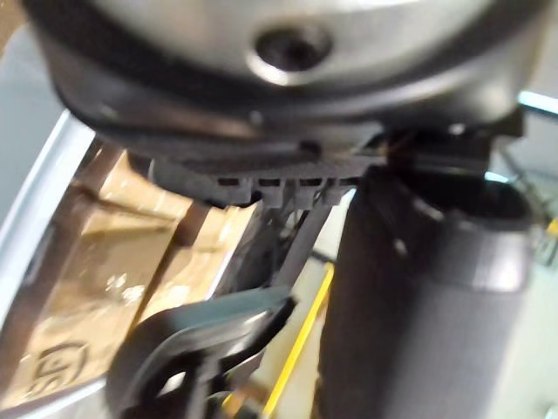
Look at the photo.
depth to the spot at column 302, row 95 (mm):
45
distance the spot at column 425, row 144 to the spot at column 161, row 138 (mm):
52
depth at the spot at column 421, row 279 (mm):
44
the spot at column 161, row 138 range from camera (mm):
54
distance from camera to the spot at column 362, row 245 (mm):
53
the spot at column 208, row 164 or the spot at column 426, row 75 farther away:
spot at column 208, row 164
